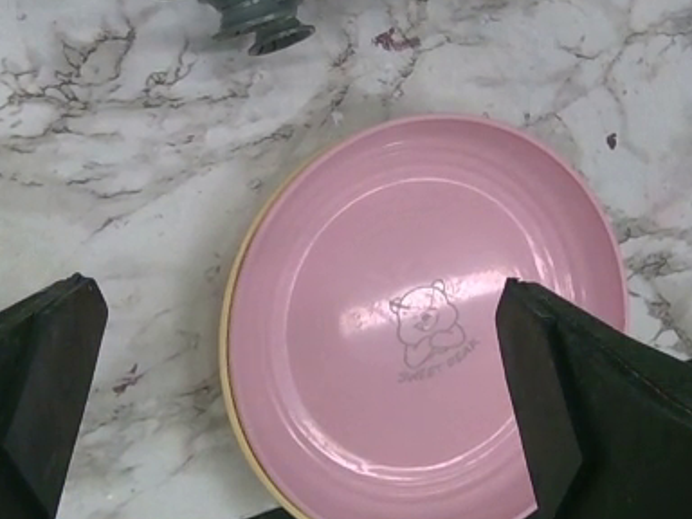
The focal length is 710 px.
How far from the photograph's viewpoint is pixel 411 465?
13.65 inches

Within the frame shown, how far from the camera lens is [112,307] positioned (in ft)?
0.99

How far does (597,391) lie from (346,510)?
240 mm

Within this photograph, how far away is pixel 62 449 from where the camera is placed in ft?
0.44

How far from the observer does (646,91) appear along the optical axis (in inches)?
16.33

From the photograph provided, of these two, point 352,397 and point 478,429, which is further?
point 478,429

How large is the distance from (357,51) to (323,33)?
0.063ft

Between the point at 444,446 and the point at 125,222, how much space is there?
18.6cm

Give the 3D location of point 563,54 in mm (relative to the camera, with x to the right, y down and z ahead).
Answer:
(121, -114, 389)

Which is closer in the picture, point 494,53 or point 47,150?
point 47,150

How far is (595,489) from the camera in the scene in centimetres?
10.7

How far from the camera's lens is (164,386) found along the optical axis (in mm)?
312

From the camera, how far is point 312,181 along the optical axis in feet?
0.99

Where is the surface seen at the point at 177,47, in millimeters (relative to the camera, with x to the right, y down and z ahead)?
(-75, -94, 304)

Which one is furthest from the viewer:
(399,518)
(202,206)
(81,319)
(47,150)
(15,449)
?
(399,518)

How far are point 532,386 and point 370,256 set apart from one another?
20.0 cm

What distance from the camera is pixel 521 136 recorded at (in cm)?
32.9
